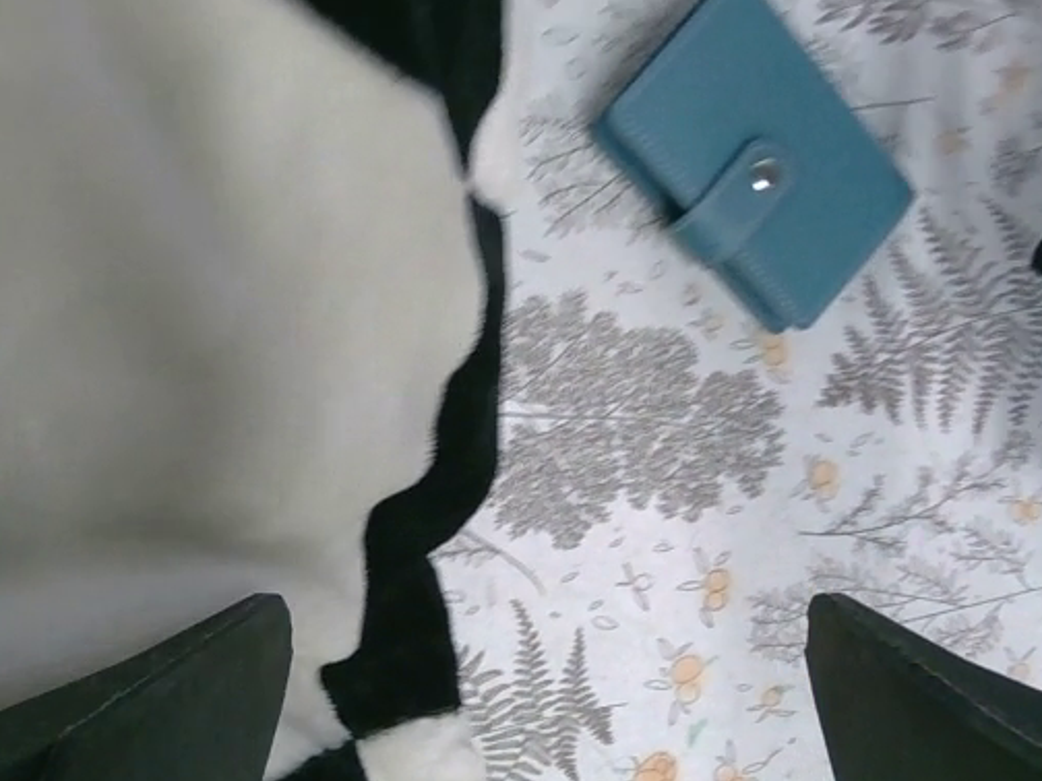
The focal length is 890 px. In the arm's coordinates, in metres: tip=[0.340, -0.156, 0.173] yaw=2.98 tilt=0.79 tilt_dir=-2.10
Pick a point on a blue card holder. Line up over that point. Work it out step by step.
Blue card holder: pixel (732, 137)
Spot straight below the gripper: (439, 514)
Offset right in the picture ≈ 0.111 m
Offset up in the picture ≈ 0.114 m
Picture right, in the arm's axes = (cos(yaw), sin(yaw)) = (cos(2.98), sin(2.98)) = (-0.987, 0.161)
Picture up, in the arm's axes = (-sin(yaw), cos(yaw)) = (-0.161, -0.987)
Move = offset right × picture right + offset up × picture up = 0.111 × (-0.987, 0.161) + 0.114 × (-0.161, -0.987) = (-0.128, -0.095) m
New position = tip + move = (0.340, -0.156) + (-0.128, -0.095) = (0.212, -0.251) m
Length of the move = √((-0.128)² + (-0.095)²) = 0.159 m
Lined up before the move (within 0.02 m)? 0.159 ≥ 0.02, so no
